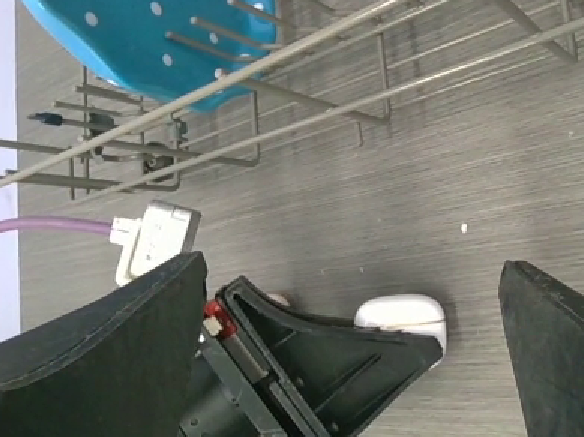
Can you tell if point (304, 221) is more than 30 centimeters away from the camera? yes
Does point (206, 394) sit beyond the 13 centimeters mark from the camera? yes
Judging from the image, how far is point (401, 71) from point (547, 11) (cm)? 9.8 centimeters
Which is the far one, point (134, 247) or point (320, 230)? point (320, 230)
